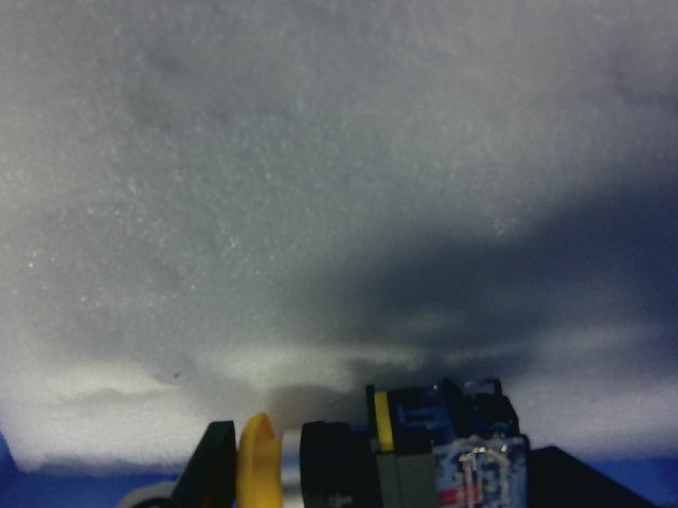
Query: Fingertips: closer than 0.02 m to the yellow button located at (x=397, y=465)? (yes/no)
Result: no
